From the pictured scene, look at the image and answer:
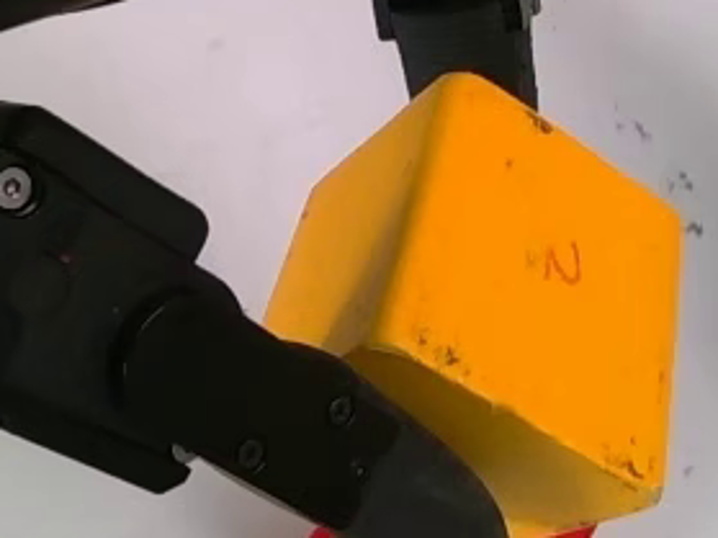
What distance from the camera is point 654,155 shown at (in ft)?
1.067

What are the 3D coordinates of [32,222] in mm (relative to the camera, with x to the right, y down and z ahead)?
(-27, -4, 83)

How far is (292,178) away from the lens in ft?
0.975

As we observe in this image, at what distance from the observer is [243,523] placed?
25.8cm

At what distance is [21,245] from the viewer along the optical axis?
3.27 inches

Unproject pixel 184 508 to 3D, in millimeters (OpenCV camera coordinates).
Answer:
(-44, 59, 258)

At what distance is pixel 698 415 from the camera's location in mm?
287

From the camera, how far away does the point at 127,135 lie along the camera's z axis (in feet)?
0.975

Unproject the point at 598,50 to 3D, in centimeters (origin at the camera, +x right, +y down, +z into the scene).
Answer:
(8.1, -7.4, 34.1)

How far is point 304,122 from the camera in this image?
305 millimetres

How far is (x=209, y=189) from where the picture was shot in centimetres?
29.3

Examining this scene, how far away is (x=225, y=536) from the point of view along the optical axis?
25.7 centimetres
